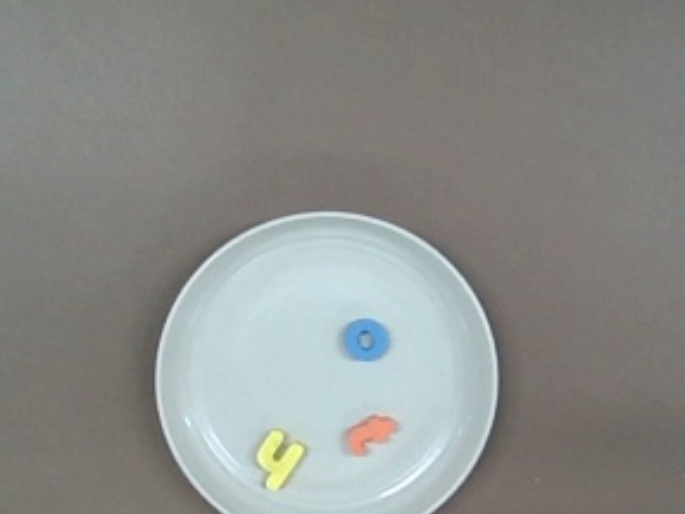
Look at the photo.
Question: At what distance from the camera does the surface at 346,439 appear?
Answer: The surface at 346,439 sits about 552 mm away.

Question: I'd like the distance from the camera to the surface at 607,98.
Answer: About 548 mm.

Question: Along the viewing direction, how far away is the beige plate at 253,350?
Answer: Estimated at 549 mm.

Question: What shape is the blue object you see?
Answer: A ring, like an O.

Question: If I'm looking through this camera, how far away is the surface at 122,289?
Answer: Roughly 553 mm.

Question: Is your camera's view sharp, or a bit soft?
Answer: The view is a bit soft, with little fine detail.

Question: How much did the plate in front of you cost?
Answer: Can't tell from the photo.

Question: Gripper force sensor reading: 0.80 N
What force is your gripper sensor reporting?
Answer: My gripper force sensor is reporting 0.80 N.

